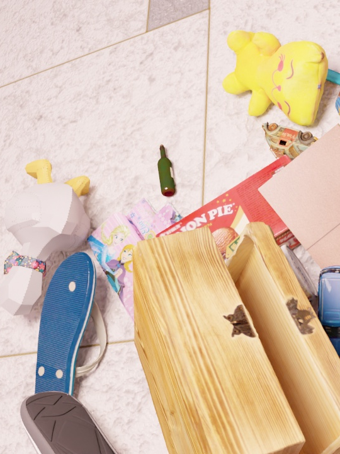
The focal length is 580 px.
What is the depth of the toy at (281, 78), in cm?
93.6
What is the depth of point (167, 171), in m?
0.996
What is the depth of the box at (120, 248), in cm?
94.5
